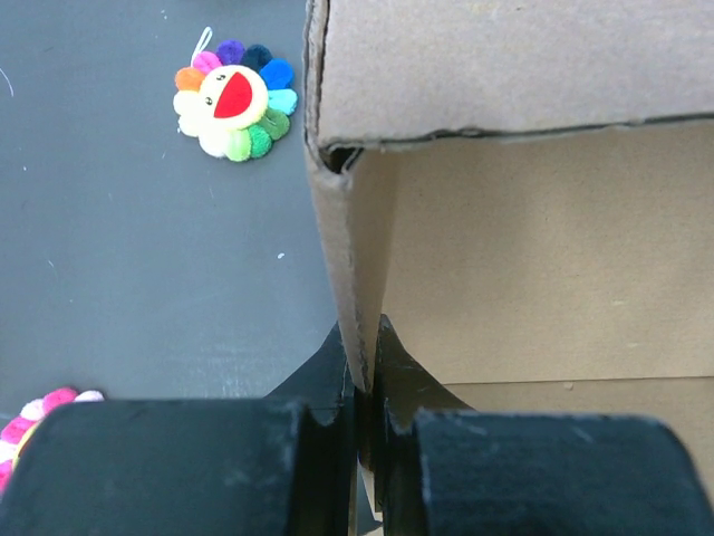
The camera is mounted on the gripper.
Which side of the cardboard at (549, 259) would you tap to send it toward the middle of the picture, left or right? right
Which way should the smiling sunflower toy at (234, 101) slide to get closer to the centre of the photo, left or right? right
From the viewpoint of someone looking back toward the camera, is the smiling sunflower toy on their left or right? right
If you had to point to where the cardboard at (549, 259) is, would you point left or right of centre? right
